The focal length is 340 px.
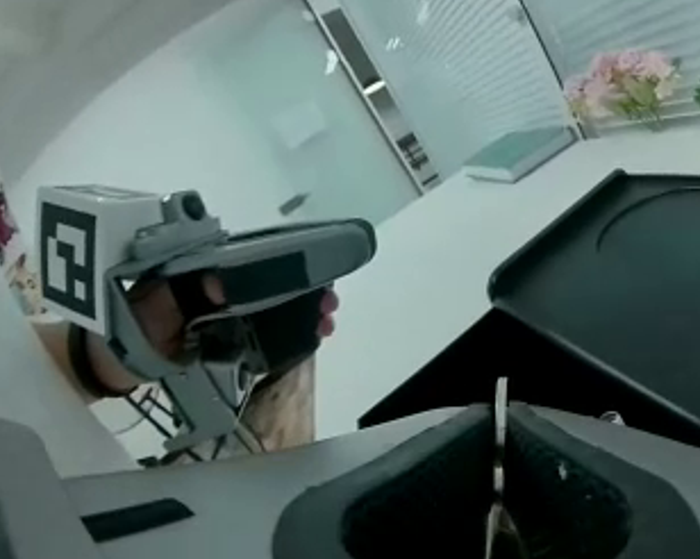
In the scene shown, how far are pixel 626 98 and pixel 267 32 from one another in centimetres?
278.0

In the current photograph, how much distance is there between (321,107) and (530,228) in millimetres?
2449

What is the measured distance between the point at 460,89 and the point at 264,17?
2261 mm

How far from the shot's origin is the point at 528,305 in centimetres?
16.8

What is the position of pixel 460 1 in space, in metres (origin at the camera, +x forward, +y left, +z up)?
(0.615, -0.197, 0.634)

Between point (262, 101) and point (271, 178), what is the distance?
56.9 cm

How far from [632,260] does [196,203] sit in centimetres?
26.9

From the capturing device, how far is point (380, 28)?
1179 millimetres

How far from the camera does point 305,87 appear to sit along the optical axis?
2.441 m

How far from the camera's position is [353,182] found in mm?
2605

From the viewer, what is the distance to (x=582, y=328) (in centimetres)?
13.0

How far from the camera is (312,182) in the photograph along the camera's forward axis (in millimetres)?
2572

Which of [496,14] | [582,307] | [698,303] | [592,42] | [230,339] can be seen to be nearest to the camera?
[698,303]

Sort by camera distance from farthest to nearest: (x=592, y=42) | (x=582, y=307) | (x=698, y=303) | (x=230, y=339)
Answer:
(x=592, y=42) > (x=230, y=339) > (x=582, y=307) > (x=698, y=303)

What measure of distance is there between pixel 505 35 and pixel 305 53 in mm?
2289

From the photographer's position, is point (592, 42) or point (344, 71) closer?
point (592, 42)

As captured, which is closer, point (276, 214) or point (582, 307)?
point (582, 307)

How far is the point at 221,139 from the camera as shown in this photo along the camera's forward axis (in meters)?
2.487

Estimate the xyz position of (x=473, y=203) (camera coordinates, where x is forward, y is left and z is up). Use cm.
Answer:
(61.4, -22.8, 14.5)

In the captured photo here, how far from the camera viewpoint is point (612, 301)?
0.415 ft

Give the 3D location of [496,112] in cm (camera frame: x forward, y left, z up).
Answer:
(78.0, -35.8, 44.4)

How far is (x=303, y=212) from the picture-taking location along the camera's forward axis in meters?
2.606

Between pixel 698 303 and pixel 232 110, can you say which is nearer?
pixel 698 303
